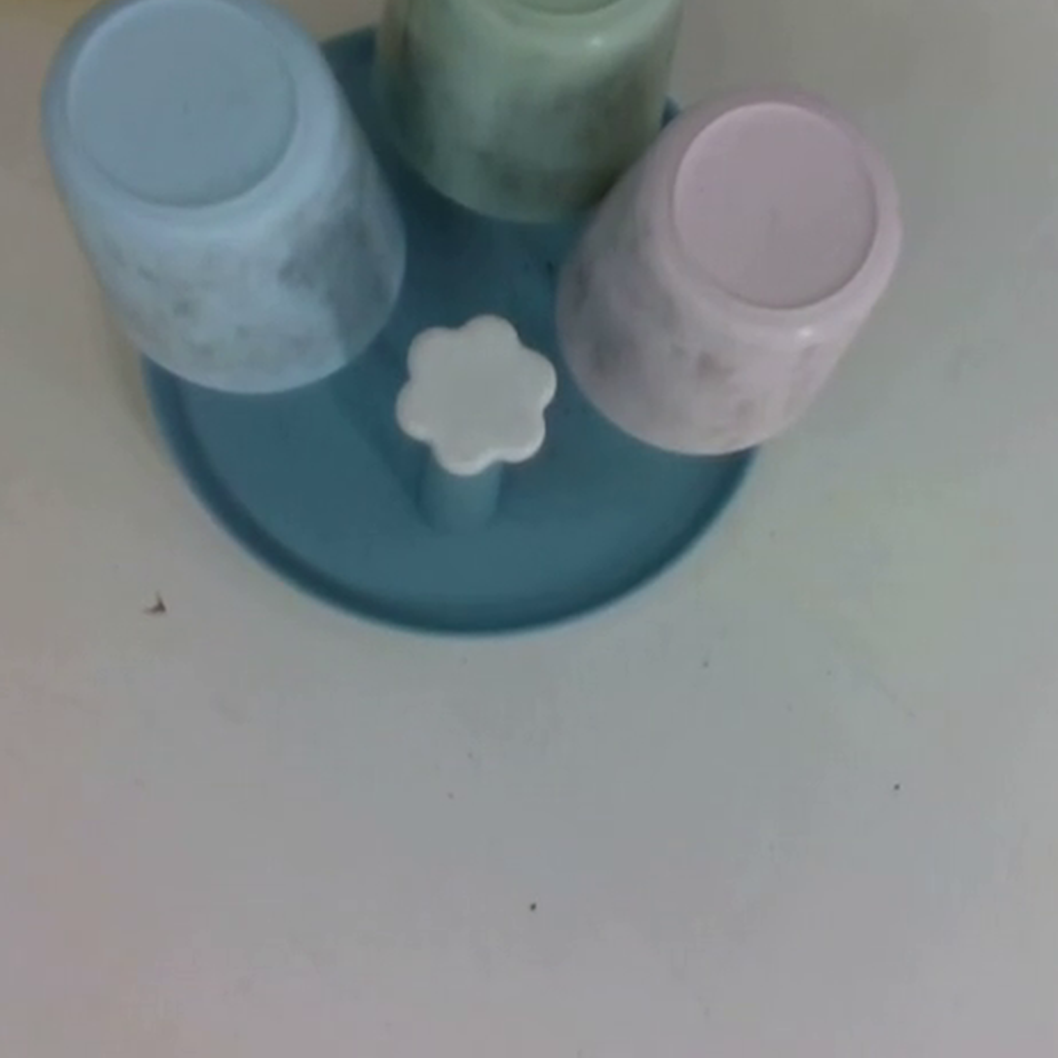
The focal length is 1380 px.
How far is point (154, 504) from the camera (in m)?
0.407
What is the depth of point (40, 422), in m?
0.403
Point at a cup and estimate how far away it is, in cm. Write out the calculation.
Location: (220, 182)
Edge pixels: (86, 248), (355, 125)
Apparent span = √((355 - 86)² + (248 - 125)²) = 296 px
Actual span ≈ 6.1 cm
Distance = focal length × actual span / apparent span = 1380 × 6.1 / 296 = 28.4 cm
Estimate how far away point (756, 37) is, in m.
0.458
